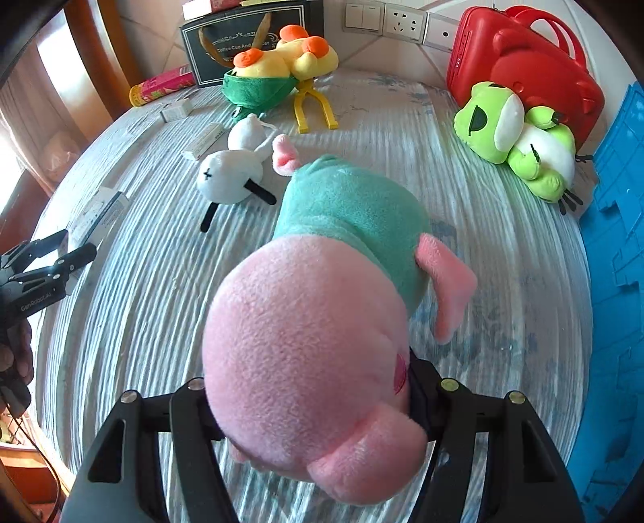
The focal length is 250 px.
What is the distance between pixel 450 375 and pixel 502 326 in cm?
7.6

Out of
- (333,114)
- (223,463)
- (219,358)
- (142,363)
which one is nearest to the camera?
(219,358)

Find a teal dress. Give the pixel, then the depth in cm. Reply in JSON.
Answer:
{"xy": [359, 209], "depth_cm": 10.5}

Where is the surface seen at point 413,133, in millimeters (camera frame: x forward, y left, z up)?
(296, -131, 198)

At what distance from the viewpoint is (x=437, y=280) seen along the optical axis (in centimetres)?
11.1

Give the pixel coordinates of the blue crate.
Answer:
(620, 258)

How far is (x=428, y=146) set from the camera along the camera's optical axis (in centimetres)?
28.4

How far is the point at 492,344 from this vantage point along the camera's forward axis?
0.597 ft

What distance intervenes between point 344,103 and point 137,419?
16.95 inches

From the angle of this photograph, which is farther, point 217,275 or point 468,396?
point 217,275

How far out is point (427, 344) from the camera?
187 mm

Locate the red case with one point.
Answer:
[535,60]

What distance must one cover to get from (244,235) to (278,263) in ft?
0.558

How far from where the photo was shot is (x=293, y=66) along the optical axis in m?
0.256

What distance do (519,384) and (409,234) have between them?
0.656 feet

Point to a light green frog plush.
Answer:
(519,137)

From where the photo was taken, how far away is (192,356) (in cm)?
18.6

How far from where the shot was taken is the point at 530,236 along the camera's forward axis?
8.94 inches

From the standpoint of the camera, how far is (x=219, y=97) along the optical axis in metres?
0.363

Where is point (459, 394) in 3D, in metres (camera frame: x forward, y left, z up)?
(0.071, -0.049, -0.043)

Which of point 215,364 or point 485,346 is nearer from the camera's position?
point 215,364
